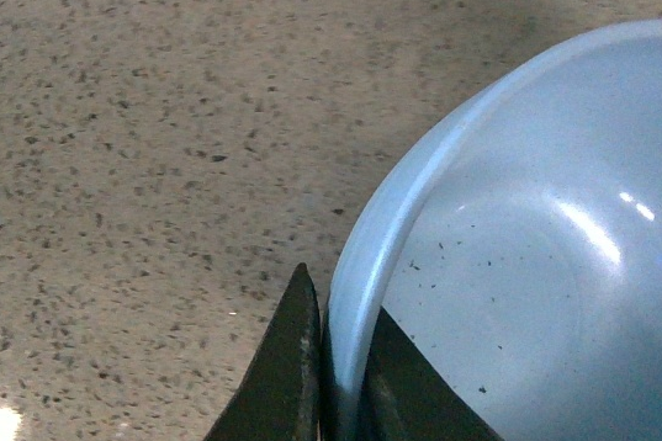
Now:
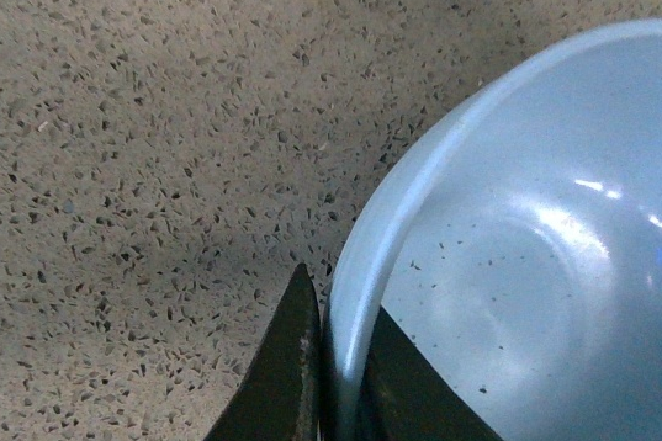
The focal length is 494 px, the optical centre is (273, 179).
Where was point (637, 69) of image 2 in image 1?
moved
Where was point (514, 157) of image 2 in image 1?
moved
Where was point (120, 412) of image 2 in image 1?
out of view
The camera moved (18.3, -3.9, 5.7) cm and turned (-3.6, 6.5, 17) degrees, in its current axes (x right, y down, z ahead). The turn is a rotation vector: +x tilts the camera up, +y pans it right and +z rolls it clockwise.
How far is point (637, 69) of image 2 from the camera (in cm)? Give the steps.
Match in image 1: it moved, so can't triangulate
Estimated depth ≈ 9.2 cm
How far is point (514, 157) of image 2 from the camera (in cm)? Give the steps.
Match in image 1: it moved, so can't triangulate
Estimated depth ≈ 12.0 cm
